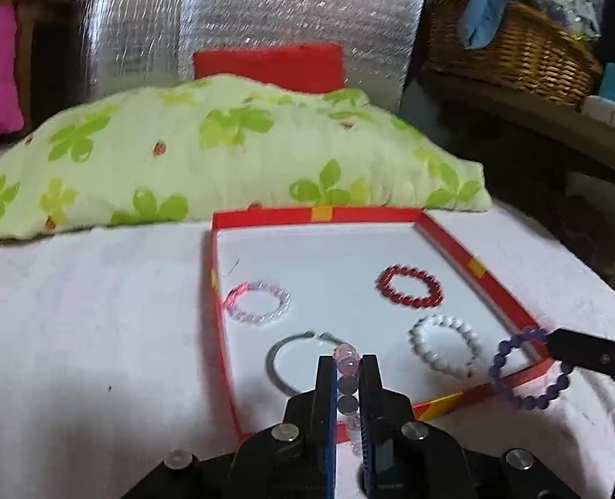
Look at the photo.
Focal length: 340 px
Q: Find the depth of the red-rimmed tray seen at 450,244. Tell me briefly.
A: Close to 37.7 centimeters.
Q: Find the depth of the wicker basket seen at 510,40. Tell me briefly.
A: Close to 54.4 centimeters.
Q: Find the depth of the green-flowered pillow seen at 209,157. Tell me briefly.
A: Close to 39.9 centimeters.
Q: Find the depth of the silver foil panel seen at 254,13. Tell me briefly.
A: Close to 77.7 centimeters.
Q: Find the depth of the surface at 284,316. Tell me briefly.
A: Close to 27.2 centimeters.
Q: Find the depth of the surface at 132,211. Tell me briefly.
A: Close to 37.6 centimeters.
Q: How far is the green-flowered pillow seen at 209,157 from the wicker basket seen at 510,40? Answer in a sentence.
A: My estimate is 66.5 centimeters.
